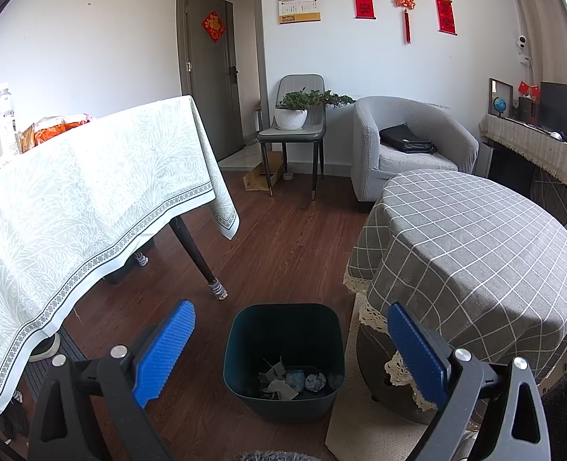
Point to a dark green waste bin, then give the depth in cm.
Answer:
[236,351], 46.9 cm

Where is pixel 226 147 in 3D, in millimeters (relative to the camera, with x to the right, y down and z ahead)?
(-679, -978, 2713)

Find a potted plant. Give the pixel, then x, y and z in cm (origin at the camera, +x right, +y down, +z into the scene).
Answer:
(295, 112), at (7.4, -75.4, 142.2)

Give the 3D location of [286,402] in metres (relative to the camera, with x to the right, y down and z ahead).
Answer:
(0.003, 0.290, 0.335)

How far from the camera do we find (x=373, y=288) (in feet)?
1.10

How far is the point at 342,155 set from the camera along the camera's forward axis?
181.9 centimetres

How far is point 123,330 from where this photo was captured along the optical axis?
0.77 metres

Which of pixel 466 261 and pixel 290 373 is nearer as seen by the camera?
pixel 466 261

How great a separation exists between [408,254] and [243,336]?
0.41 meters

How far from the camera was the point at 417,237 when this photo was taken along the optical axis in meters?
0.29

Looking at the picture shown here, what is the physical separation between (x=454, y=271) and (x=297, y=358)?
53.6cm

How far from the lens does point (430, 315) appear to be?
0.25 meters

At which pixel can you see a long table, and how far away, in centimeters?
[86, 193], 32.2 centimeters

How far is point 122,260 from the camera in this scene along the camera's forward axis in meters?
0.41

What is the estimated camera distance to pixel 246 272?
1.04 metres

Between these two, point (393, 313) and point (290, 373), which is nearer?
point (393, 313)

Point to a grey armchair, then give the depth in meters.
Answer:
(367, 149), 1.116 meters

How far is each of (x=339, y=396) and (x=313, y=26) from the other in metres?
2.14

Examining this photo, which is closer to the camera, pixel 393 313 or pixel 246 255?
pixel 393 313

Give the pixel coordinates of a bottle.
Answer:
[5,122]

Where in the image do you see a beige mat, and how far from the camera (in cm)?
(366,426), 45.2 cm

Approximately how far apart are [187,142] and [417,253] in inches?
21.34

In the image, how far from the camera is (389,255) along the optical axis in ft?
1.03
